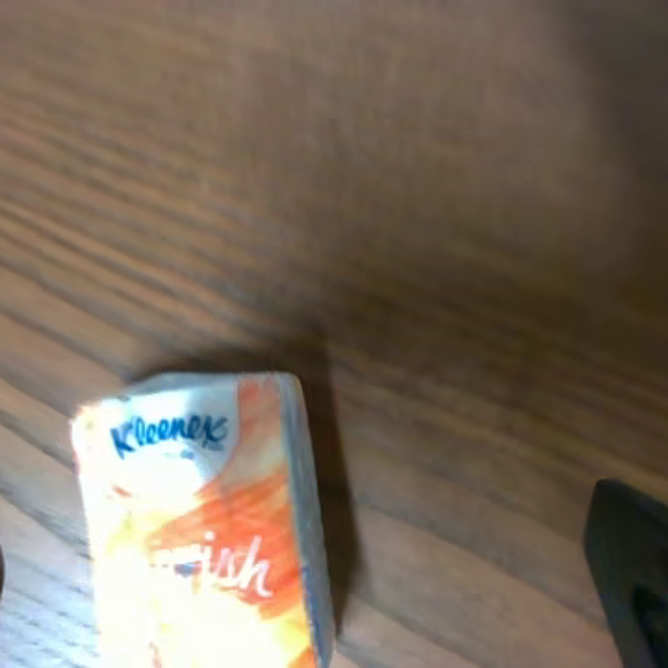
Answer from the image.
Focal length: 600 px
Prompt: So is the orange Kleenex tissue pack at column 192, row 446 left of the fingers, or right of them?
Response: Left

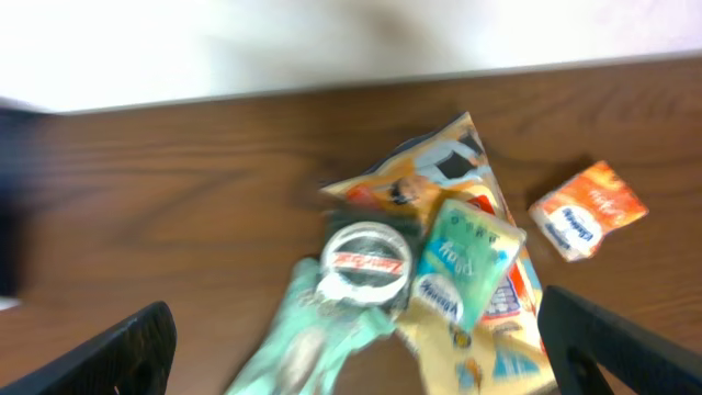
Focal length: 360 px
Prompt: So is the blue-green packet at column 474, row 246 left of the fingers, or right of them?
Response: Right

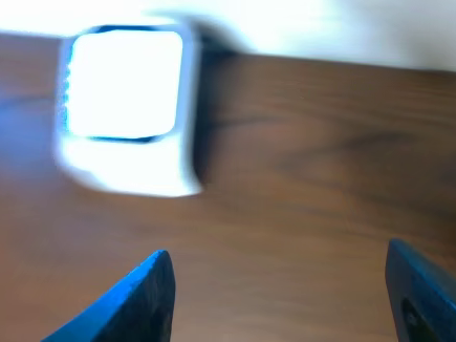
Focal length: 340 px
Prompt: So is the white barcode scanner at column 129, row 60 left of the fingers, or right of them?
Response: Left

